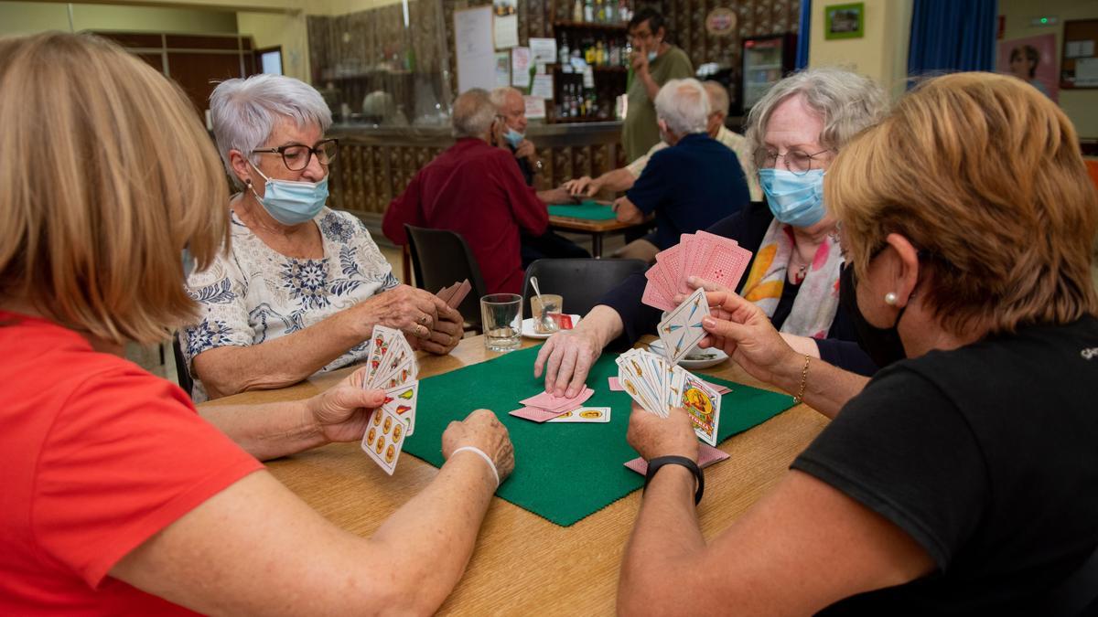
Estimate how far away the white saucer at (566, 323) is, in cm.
240.4
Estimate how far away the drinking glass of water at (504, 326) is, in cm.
227.3
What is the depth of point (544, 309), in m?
2.389
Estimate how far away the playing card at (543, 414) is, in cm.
170.8
